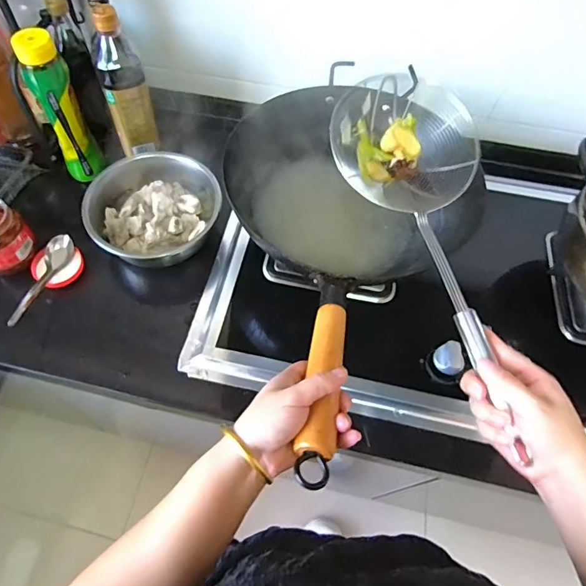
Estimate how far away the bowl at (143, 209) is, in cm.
67.4
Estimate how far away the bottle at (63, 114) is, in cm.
67.8
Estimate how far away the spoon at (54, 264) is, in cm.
63.0
